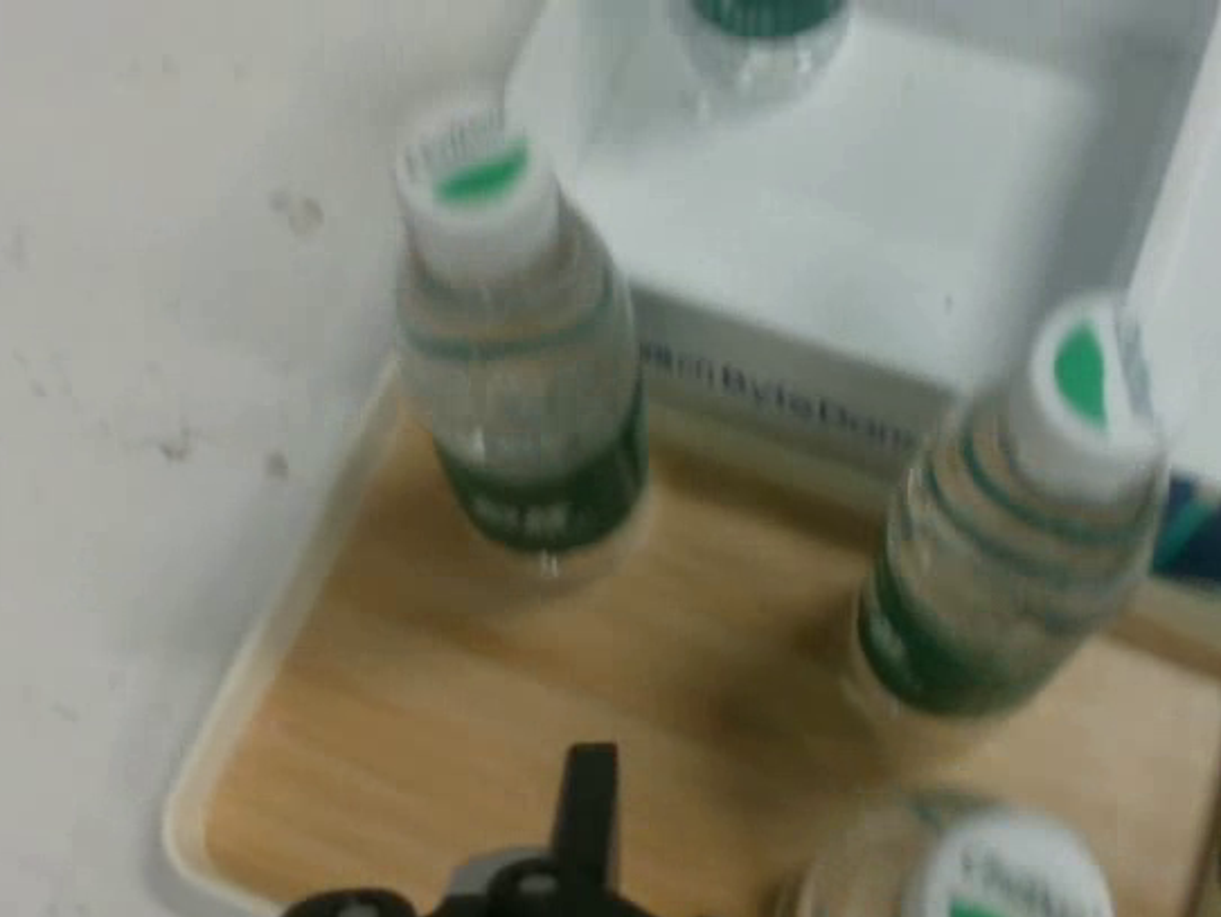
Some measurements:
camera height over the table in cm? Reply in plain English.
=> It's 42.4 centimetres up.
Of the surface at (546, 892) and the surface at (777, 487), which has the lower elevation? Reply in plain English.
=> It's the surface at (777, 487).
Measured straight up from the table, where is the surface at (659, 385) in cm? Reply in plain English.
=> Its height is 1.7 centimetres.
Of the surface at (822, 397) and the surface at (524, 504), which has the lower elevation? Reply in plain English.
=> It's the surface at (822, 397).
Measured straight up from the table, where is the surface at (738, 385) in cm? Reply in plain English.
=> It's 3.6 centimetres up.
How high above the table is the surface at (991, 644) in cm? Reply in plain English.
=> Its height is 10.1 centimetres.
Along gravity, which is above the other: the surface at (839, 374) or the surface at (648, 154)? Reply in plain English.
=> The surface at (839, 374) is higher.
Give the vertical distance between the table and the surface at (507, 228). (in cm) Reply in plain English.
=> It's 19.0 centimetres up.
